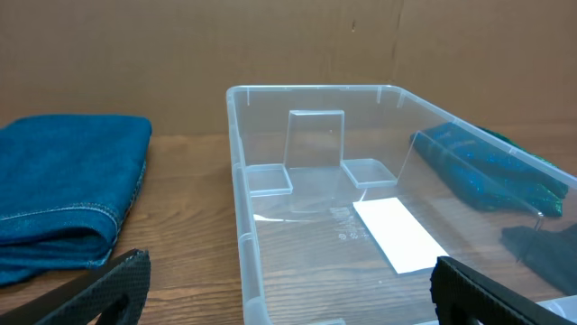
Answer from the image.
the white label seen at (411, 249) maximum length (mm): 117
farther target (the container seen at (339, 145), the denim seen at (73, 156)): container
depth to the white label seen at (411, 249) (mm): 340
